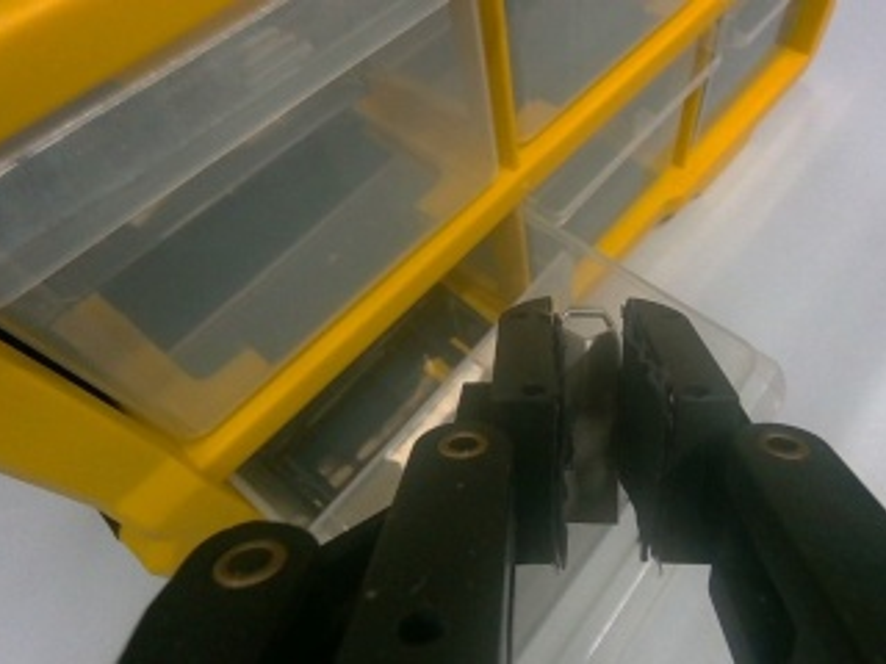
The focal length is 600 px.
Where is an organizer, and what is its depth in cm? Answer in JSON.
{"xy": [247, 242], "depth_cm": 12.3}
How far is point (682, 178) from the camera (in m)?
0.305
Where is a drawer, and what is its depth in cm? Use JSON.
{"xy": [170, 244], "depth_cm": 11.0}
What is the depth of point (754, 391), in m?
0.162
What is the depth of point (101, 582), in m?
0.243
